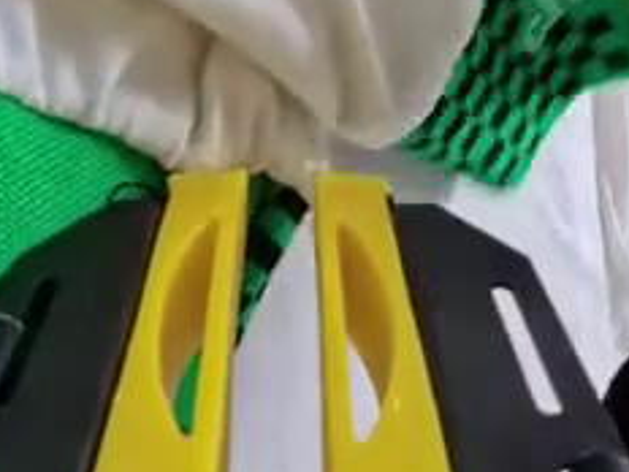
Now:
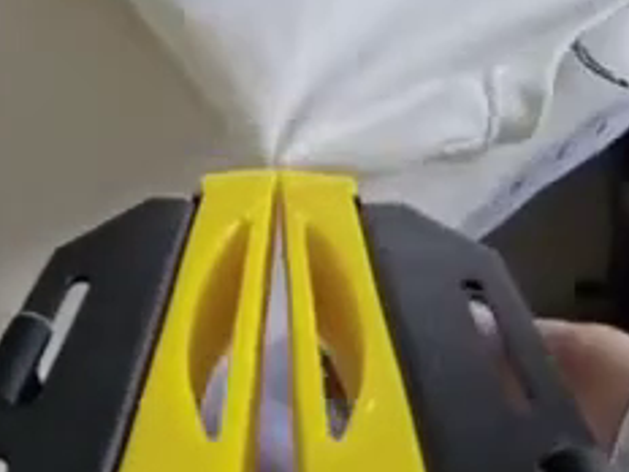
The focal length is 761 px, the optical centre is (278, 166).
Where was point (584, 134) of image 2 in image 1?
out of view
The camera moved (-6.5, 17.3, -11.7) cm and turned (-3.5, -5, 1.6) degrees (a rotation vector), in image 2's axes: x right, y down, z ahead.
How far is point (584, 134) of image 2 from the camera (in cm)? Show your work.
Match in image 1: out of view, so can't triangulate
Estimated depth ≈ 42.7 cm
